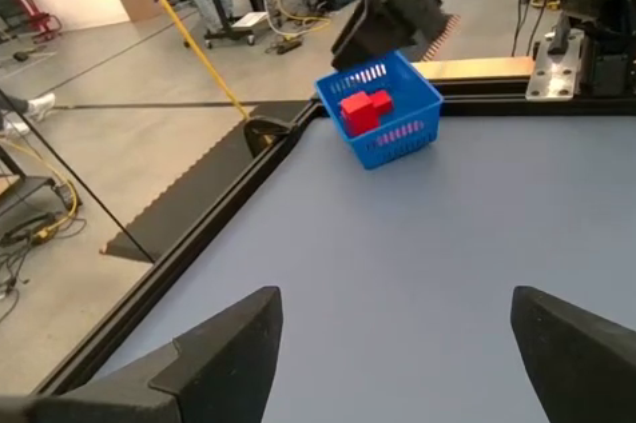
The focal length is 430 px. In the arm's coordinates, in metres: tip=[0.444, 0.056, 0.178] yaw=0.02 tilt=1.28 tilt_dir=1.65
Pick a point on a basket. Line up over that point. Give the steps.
Basket: pixel (405, 132)
Going straight down, the gripper lands: below the picture
Error right in the picture ≈ 0.016 m
Error up in the picture ≈ 0.370 m
Picture right, in the arm's axes = (cos(yaw), sin(yaw)) = (cos(0.02), sin(0.02)) = (1.000, 0.020)
Picture up, in the arm's axes = (-sin(yaw), cos(yaw)) = (-0.020, 1.000)
Move = error right * picture right + error up * picture up = 0.016 * (1.000, 0.020) + 0.370 * (-0.020, 1.000) = (0.009, 0.370) m
New position = tip + move = (0.444, 0.056) + (0.009, 0.370) = (0.453, 0.426) m
Length of the move = sqrt(0.009^2 + 0.370^2) = 0.370 m
Lined up before moving (within 0.02 m)? 0.370 >= 0.02, so no
